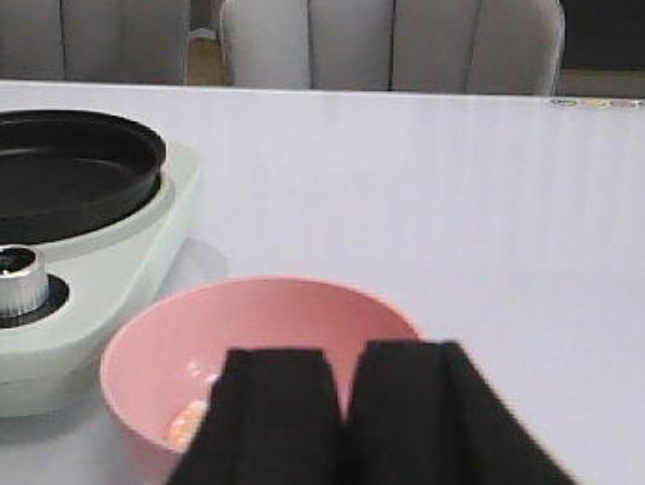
between pixel 301,86 and pixel 631,230 which is further from camera
A) pixel 301,86
B) pixel 631,230
A
between pixel 466,297 and pixel 312,465 which is further from camera
A) pixel 312,465
B) pixel 466,297
B
between pixel 343,174 and pixel 120,472 which is further from camera
A) pixel 343,174
B) pixel 120,472
A
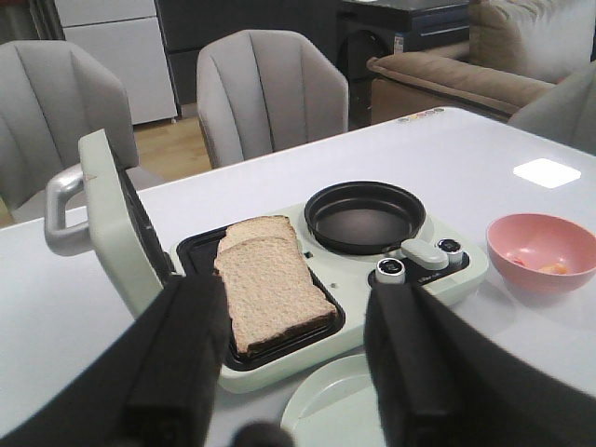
between pixel 250,80 and pixel 318,380 which is further from camera
A) pixel 318,380
B) pixel 250,80
B
between pixel 53,120 and pixel 202,239 which is further from camera
A) pixel 202,239
B) pixel 53,120
B
between pixel 287,157 and pixel 526,241 which is further from camera
A) pixel 526,241
B) pixel 287,157
B
